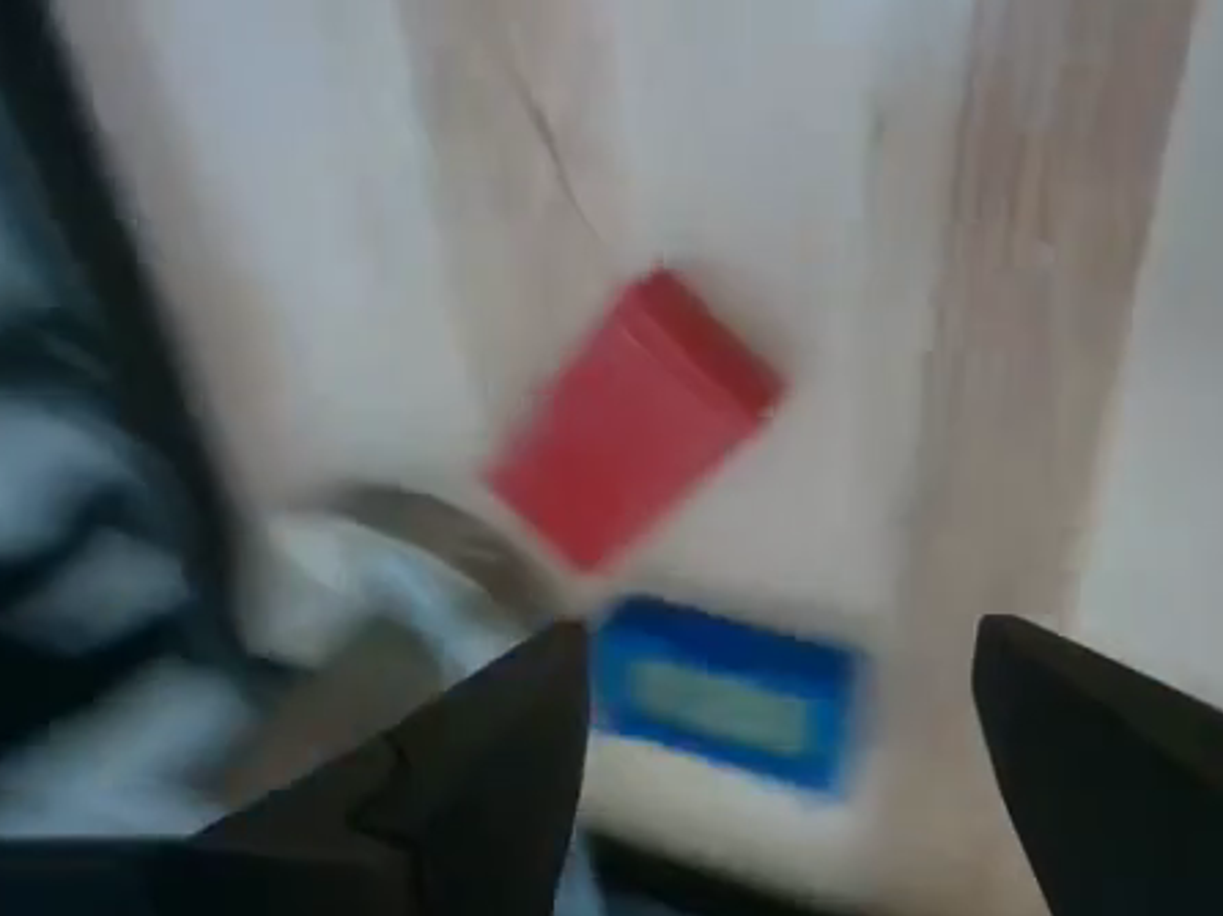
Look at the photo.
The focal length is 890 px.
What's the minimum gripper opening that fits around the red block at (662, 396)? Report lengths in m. 0.034m.
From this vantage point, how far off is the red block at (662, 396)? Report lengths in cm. 16.9cm.
